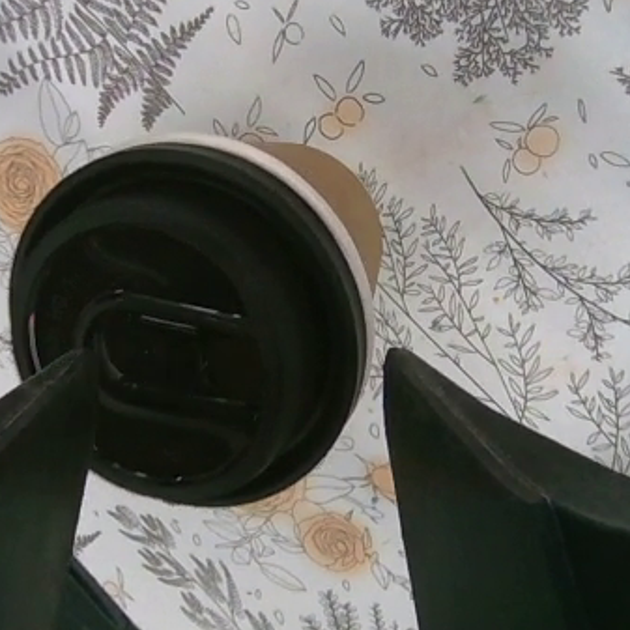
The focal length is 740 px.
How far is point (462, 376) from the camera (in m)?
0.256
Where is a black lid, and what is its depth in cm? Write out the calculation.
Pixel: (172, 258)
Endpoints: (76, 173), (306, 473)
Apparent span = √((306 − 76)² + (473 − 173)²) = 378 px
True span ≈ 8.6 cm
Distance from the camera = focal length × true span ÷ apparent span = 740 × 8.6 ÷ 378 = 16.8 cm
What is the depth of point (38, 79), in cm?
27.8
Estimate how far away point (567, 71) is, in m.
0.218
